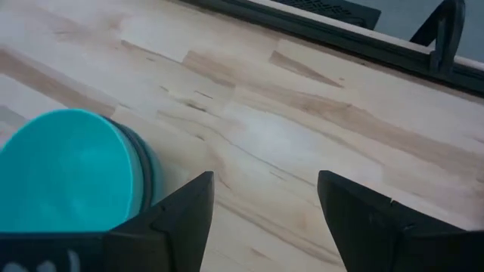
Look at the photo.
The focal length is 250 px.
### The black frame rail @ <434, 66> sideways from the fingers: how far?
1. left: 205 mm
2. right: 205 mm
2

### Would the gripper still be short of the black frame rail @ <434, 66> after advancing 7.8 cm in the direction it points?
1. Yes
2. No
1

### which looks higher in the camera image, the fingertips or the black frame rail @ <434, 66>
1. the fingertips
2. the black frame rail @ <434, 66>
2

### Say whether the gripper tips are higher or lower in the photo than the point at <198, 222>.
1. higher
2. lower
1

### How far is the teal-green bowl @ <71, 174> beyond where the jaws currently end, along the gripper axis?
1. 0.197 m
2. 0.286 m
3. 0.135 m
3

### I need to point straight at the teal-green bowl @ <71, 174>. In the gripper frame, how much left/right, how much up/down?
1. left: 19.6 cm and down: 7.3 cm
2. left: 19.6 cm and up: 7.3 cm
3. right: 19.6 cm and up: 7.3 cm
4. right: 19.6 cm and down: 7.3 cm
1

